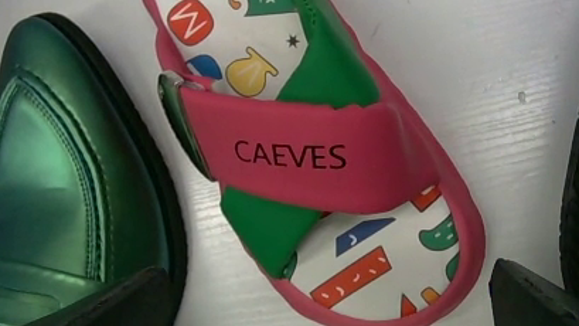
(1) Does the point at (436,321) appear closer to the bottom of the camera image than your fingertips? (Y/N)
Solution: Y
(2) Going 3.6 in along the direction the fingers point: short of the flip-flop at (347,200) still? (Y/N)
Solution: N
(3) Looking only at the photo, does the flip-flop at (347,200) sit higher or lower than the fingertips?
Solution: higher
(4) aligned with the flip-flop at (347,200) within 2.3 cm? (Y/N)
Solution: N
